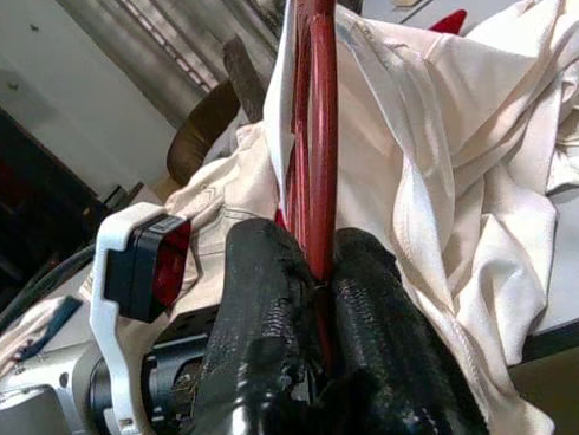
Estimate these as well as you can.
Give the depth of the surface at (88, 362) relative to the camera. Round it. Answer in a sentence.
The camera is separated from the surface at (88, 362) by 21 centimetres.
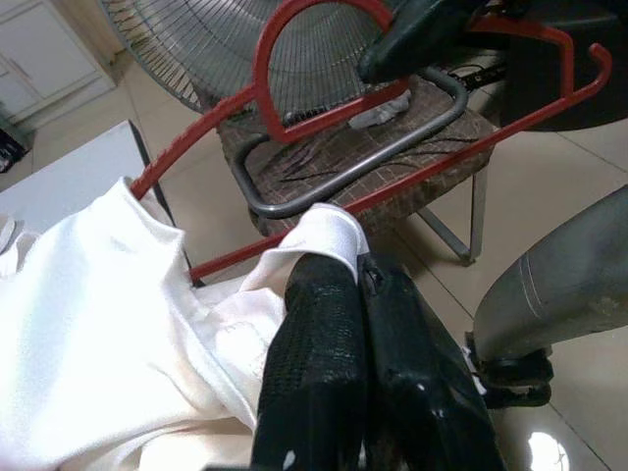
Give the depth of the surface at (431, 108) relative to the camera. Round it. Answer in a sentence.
The camera is separated from the surface at (431, 108) by 71 centimetres.
